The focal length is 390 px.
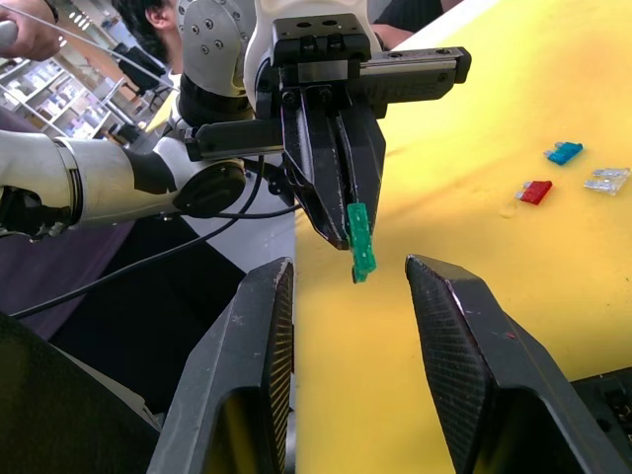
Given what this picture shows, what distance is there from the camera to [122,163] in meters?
0.29

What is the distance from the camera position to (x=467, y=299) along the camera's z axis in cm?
7.1

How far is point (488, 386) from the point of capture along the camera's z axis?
0.191 feet

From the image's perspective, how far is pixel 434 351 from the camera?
0.08m

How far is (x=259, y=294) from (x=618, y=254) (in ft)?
0.71

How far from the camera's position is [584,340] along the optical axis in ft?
0.61

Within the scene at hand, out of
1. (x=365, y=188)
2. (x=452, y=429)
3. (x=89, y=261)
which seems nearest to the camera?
(x=452, y=429)

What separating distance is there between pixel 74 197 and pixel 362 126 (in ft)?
0.77

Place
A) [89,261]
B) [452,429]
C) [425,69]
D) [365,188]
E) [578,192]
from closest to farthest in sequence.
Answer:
[452,429]
[365,188]
[425,69]
[578,192]
[89,261]

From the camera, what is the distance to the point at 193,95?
0.27 m

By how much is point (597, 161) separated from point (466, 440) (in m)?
0.25

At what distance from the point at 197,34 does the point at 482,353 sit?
245 millimetres

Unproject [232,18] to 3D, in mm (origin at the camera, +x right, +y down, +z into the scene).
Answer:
(-47, -130, 225)

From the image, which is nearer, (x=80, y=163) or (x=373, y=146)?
(x=373, y=146)

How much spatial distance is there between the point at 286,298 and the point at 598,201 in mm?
233

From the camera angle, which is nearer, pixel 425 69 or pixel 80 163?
pixel 425 69

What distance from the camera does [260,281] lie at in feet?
0.26

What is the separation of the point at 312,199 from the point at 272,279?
1.67 inches

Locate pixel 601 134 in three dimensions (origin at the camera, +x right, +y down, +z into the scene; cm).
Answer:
(19.6, -7.0, 25.7)

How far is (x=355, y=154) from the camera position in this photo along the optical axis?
0.12m

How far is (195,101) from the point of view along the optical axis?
0.905 ft

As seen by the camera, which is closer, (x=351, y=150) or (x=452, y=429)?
(x=452, y=429)

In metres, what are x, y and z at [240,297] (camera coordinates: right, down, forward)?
(-0.014, 0.011, 0.074)
